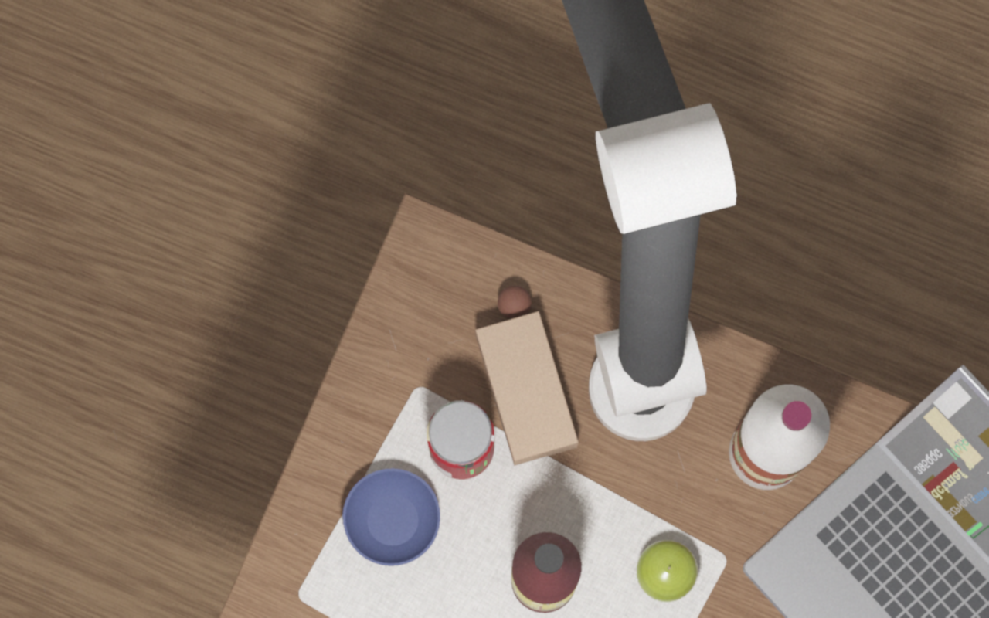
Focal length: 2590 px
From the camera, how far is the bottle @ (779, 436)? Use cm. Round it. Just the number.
274
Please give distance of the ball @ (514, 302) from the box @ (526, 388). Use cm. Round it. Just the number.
10
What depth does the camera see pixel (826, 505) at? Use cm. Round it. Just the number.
299
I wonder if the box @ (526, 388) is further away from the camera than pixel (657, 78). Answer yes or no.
Yes
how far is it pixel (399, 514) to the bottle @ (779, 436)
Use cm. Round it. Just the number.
49
